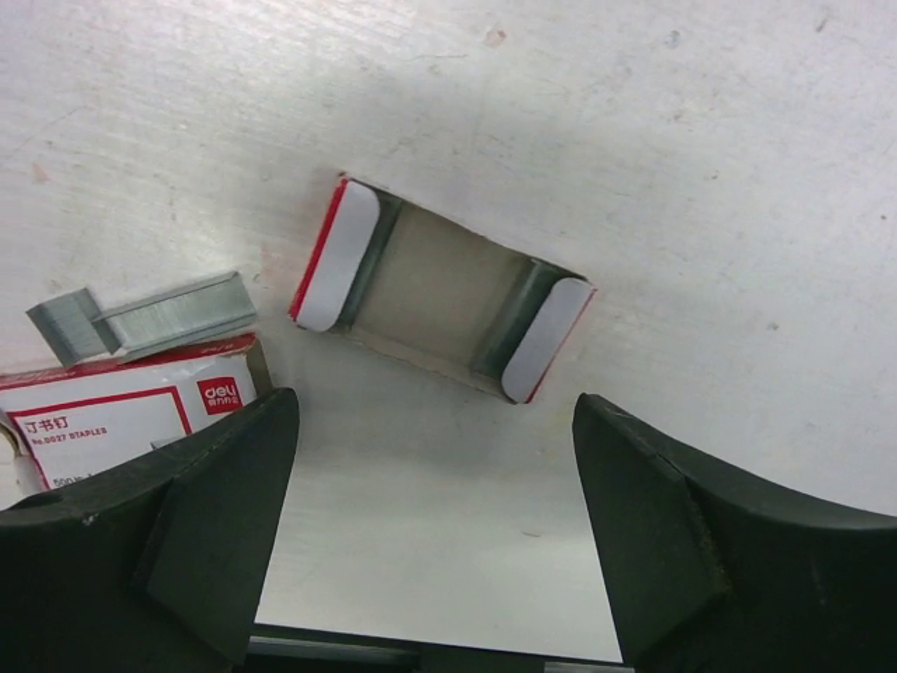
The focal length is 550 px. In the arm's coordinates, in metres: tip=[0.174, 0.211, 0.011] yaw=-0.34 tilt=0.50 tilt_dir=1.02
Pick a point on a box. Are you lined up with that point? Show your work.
Box: pixel (88, 417)
Going straight down, the gripper lands at: (431, 387)
Offset right in the image ≈ -0.090 m
Offset up in the image ≈ 0.000 m
Image right, in the arm's axes = (cos(yaw), sin(yaw)) = (cos(-0.34), sin(-0.34)) = (0.943, -0.333)
Image up, in the arm's axes = (-sin(yaw), cos(yaw)) = (0.333, 0.943)
Move = offset right × image right + offset up × image up = -0.090 × (0.943, -0.333) + 0.000 × (0.333, 0.943) = (-0.085, 0.030) m
Target = tip + move = (0.174, 0.211) + (-0.085, 0.030) = (0.089, 0.241) m
Length of the move = √((-0.085)² + 0.030²) = 0.090 m
Lined up (within 0.02 m)? 0.090 ≥ 0.02, so no
